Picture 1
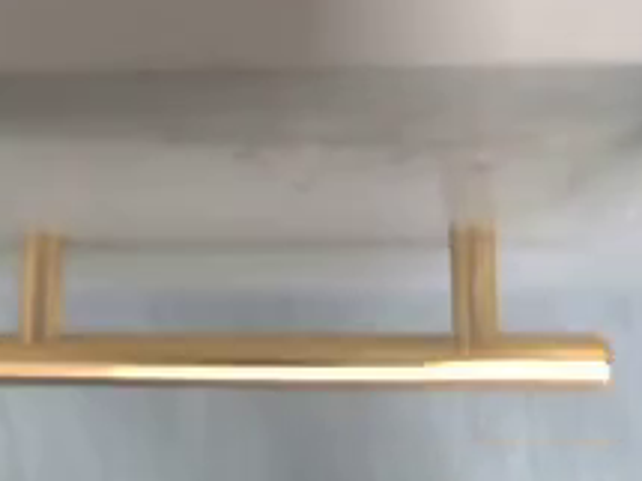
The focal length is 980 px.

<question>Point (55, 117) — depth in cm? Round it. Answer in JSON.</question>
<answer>{"result_cm": 12}</answer>
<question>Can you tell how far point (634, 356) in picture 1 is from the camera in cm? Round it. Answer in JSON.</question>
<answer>{"result_cm": 29}</answer>
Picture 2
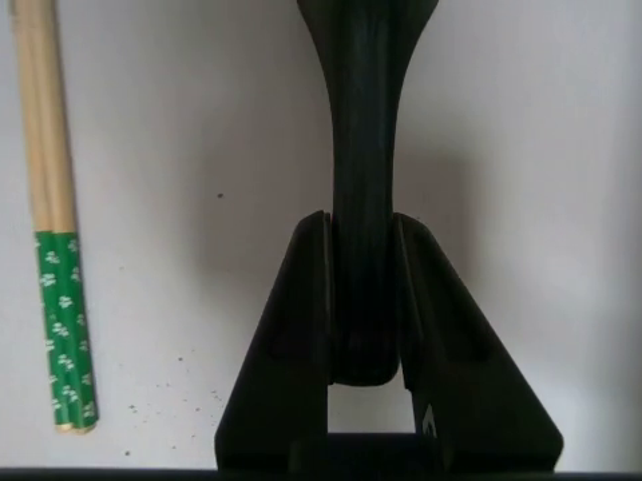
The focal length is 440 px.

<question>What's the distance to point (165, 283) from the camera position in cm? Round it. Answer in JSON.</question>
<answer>{"result_cm": 17}</answer>
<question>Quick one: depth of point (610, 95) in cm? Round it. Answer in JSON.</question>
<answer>{"result_cm": 15}</answer>
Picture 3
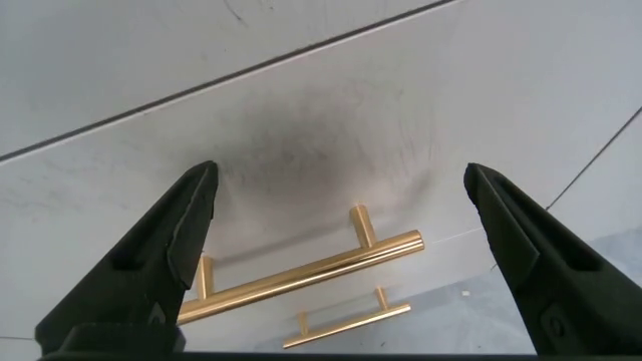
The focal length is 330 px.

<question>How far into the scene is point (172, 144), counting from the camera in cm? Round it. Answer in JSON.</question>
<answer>{"result_cm": 12}</answer>
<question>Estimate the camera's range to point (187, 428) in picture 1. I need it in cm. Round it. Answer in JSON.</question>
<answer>{"result_cm": 28}</answer>
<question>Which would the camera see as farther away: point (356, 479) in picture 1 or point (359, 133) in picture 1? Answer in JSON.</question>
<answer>{"result": "point (356, 479) in picture 1"}</answer>
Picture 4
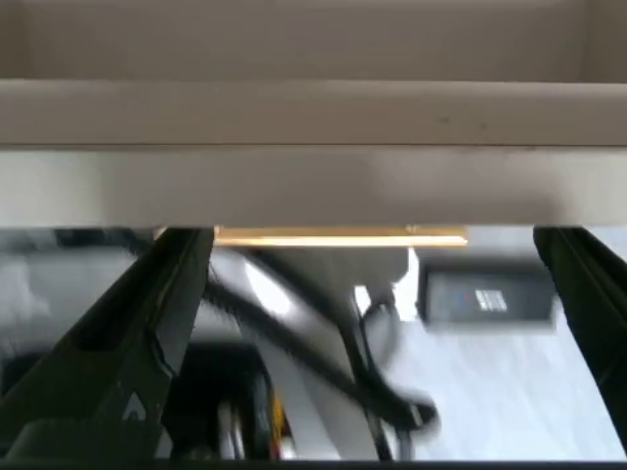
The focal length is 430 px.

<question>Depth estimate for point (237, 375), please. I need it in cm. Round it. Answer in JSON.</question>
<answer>{"result_cm": 46}</answer>
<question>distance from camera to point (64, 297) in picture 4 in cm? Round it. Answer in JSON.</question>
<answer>{"result_cm": 43}</answer>
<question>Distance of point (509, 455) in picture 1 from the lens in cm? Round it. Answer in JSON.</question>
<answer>{"result_cm": 28}</answer>
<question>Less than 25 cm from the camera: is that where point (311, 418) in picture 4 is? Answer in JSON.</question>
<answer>{"result": false}</answer>
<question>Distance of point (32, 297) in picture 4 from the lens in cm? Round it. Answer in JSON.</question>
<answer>{"result_cm": 43}</answer>
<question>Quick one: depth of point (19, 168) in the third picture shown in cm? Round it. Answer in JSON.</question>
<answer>{"result_cm": 11}</answer>
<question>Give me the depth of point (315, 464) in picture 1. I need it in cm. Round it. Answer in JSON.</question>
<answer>{"result_cm": 28}</answer>
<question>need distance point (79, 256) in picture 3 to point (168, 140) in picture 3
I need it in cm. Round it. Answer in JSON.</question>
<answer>{"result_cm": 10}</answer>
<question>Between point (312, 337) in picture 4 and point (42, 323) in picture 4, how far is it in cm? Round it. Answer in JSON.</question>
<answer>{"result_cm": 27}</answer>
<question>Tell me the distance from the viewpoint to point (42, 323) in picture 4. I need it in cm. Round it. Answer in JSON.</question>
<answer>{"result_cm": 44}</answer>
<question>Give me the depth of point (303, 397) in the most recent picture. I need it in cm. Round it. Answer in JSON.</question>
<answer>{"result_cm": 45}</answer>
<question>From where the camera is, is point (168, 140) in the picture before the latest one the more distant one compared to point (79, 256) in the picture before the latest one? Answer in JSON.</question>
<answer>{"result": false}</answer>
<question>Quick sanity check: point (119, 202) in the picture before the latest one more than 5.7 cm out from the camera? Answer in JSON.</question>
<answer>{"result": true}</answer>
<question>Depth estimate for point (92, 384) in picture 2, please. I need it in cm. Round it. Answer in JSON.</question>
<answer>{"result_cm": 17}</answer>
